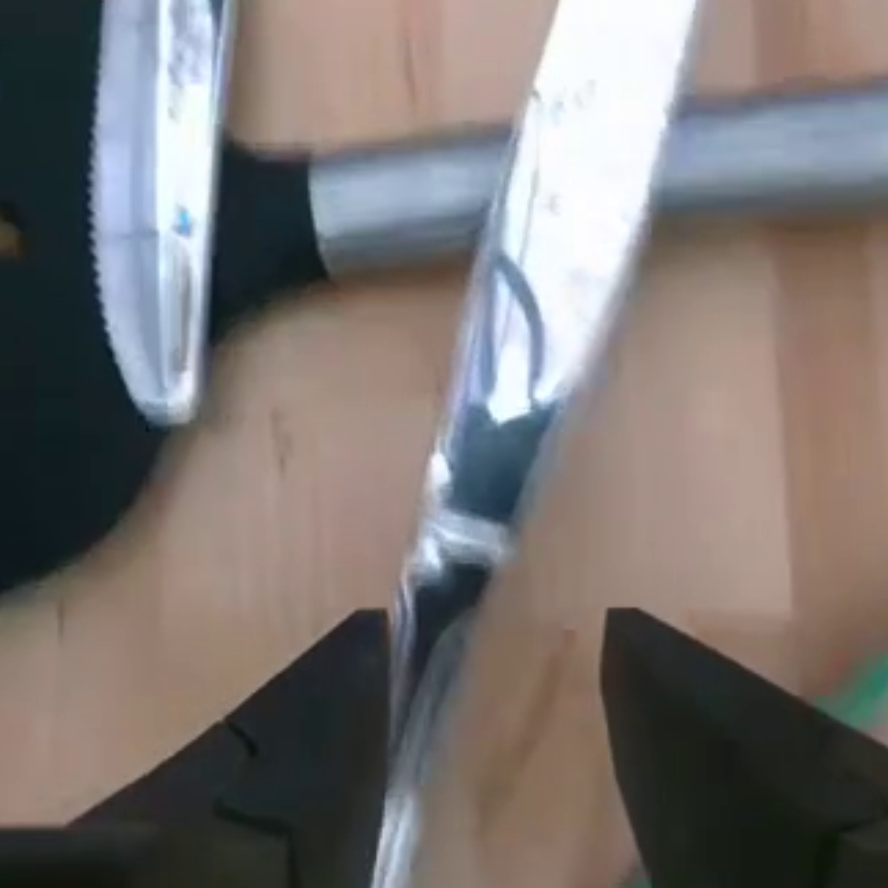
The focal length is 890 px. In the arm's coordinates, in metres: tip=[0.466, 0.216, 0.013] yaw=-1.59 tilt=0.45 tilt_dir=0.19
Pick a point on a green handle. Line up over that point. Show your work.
Green handle: pixel (883, 674)
Going straight down, the gripper lands at: (511, 630)
Gap right in the picture: about 0.052 m
Gap up in the picture: about -0.006 m
Picture right, in the arm's axes = (cos(yaw), sin(yaw)) = (cos(-1.59), sin(-1.59)) = (-0.019, -1.000)
Picture up, in the arm's axes = (-sin(yaw), cos(yaw)) = (1.000, -0.019)
Move = gap right * picture right + gap up * picture up = 0.052 * (-0.019, -1.000) + (-0.006) * (1.000, -0.019) = (-0.007, -0.052) m
New position = tip + move = (0.466, 0.216) + (-0.007, -0.052) = (0.459, 0.164) m
Length of the move = sqrt((-0.007)^2 + (-0.052)^2) = 0.052 m
Lined up before moving (within 0.02 m)? 0.052 >= 0.02, so no
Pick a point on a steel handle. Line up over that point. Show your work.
Steel handle: pixel (735, 158)
Going straight down, the gripper lands at: (511, 630)
Gap right in the picture: about 0.030 m
Gap up in the picture: about 0.064 m
Picture right, in the arm's axes = (cos(yaw), sin(yaw)) = (cos(-1.59), sin(-1.59)) = (-0.019, -1.000)
Picture up, in the arm's axes = (-sin(yaw), cos(yaw)) = (1.000, -0.019)
Move = gap right * picture right + gap up * picture up = 0.030 * (-0.019, -1.000) + 0.064 * (1.000, -0.019) = (0.063, -0.031) m
New position = tip + move = (0.466, 0.216) + (0.063, -0.031) = (0.529, 0.185) m
Length of the move = sqrt(0.063^2 + (-0.031)^2) = 0.070 m
Lined up before moving (within 0.02 m)? 0.070 >= 0.02, so no
